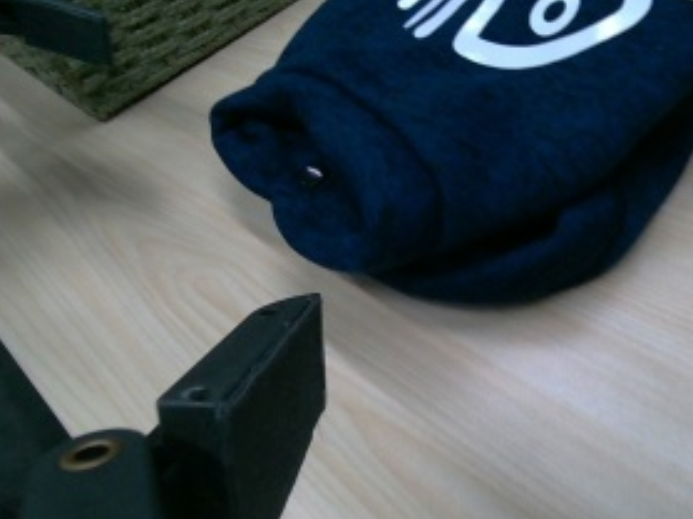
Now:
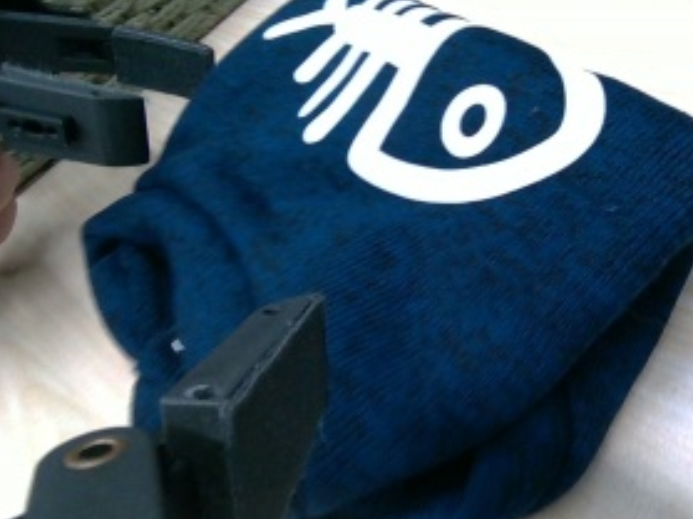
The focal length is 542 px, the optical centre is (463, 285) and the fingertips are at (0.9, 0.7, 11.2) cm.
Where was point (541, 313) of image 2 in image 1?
[611, 110]
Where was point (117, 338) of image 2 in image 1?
[245, 181]
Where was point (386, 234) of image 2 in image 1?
[486, 87]
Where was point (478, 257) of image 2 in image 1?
[561, 90]
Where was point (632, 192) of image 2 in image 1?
[673, 38]
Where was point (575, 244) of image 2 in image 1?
[634, 70]
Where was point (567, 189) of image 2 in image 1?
[629, 42]
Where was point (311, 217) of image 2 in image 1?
[422, 83]
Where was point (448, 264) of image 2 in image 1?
[537, 98]
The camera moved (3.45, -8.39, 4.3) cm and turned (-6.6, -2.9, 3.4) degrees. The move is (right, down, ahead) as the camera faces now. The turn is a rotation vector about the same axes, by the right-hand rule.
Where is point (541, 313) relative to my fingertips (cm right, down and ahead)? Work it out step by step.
Match in image 1: (611, 110)
Lens distortion: small
Without the rotation = (611, 110) rotated by (6.6, 2.9, -3.4) degrees = (635, 25)
Parallax in y = 25 - 313 = -288 px
Pixels from centre = 25 - 285 = -260 px
Depth = (focal length * move down - pixels from centre * move ahead) / parallax = (542 * (-8.39) - (-260) * 4.3) / (-288) = (-4547.38 - (-1118)) / (-288) = -3429.38 / (-288) = 11.9 cm
Right of the camera = (x - centre x) * depth / focal length = (541 - 463) * 11.9 / 542 = 1.7 cm
Down from the camera = (y - centre y) * depth / focal length = (313 - 285) * 11.9 / 542 = 0.6 cm
Offset = (right, down, depth) - fingertips = (1.7, 0.6, 11.9) - (0.9, 0.7, 11.2) = (0.8, -0.1, 0.7) cm
Between the fingers? maybe
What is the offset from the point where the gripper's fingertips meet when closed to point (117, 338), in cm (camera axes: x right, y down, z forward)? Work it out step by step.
Match in image 1: (245, 181)
Lens distortion: small
Without the rotation = (245, 181) rotated by (6.6, 2.9, -3.4) degrees = (263, 130)
Parallax in y = 130 - 338 = -208 px
Pixels from centre = 130 - 285 = -155 px
Depth = (focal length * move down - pixels from centre * move ahead) / parallax = (542 * (-8.39) - (-155) * 4.3) / (-208) = (-4547.38 - (-666.5)) / (-208) = -3880.88 / (-208) = 18.7 cm
Right of the camera = (x - centre x) * depth / focal length = (117 - 463) * 18.7 / 542 = -11.9 cm
Down from the camera = (y - centre y) * depth / focal length = (338 - 285) * 18.7 / 542 = 1.8 cm
Offset = (right, down, depth) - fingertips = (-11.9, 1.8, 18.7) - (0.9, 0.7, 11.2) = (-12.8, 1.1, 7.5) cm
Between the fingers? no
